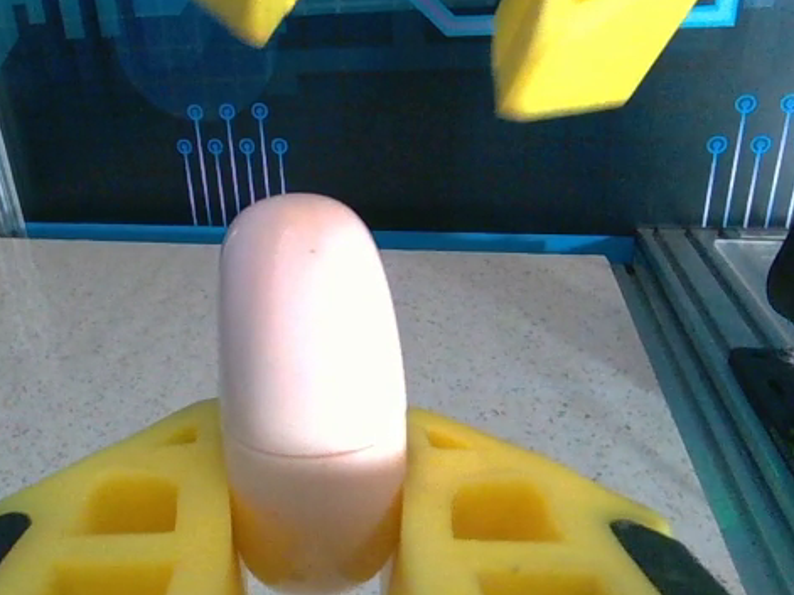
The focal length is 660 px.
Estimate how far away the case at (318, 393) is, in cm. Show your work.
Physical size ≈ 1.9 cm
Edges: (219, 400), (404, 388)
Size in pixels = √((404 − 219)² + (400 − 388)²) = 185 px
Depth = focal length × physical size ÷ size in pixels = 660 × 1.9 ÷ 185 = 6.8 cm
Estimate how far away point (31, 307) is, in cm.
60.6
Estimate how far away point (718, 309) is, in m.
0.513
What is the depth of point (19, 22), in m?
0.719
